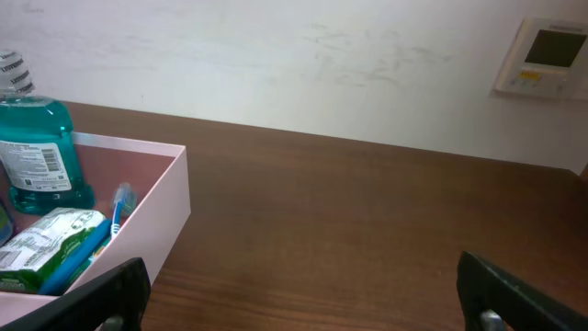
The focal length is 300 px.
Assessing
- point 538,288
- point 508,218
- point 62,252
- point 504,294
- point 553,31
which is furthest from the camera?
point 553,31

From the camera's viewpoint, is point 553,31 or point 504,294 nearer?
point 504,294

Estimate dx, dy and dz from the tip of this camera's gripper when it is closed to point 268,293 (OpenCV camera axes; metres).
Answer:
(-0.021, 0.088, 0.189)

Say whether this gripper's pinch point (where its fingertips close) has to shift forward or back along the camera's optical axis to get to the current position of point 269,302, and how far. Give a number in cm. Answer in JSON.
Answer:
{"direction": "forward", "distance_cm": 18.0}

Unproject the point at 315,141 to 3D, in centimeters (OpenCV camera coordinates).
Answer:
(4.9, -4.7, 60.1)

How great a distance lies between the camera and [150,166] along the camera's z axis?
1.106 ft

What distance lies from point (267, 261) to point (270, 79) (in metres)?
0.377

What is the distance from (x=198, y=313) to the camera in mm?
258

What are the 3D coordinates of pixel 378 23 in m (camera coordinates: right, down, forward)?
(0.153, -0.248, 0.522)

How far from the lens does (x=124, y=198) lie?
31.9 cm

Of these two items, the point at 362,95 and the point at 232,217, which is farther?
the point at 362,95

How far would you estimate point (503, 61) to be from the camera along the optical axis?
0.535 meters

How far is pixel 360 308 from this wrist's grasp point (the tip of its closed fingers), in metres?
0.222

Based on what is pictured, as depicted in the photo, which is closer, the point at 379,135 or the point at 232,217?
the point at 232,217

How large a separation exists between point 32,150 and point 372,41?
0.514m

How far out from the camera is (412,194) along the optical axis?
1.537ft

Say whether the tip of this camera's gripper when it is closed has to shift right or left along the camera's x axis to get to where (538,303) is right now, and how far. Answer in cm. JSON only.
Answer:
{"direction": "right", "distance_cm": 5.4}

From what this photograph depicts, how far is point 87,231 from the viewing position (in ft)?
0.952

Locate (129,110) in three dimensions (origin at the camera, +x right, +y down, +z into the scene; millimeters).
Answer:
(-342, -113, 626)

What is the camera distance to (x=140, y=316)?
8.9cm

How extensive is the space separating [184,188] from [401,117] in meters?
0.450

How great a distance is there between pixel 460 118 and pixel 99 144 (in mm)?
615

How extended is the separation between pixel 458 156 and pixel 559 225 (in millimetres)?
215

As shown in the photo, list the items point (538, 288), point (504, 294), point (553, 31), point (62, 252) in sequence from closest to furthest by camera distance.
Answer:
point (504, 294) < point (62, 252) < point (538, 288) < point (553, 31)

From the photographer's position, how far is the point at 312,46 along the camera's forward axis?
1.797 feet

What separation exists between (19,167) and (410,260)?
42.7 cm

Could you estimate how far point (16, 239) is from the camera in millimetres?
263
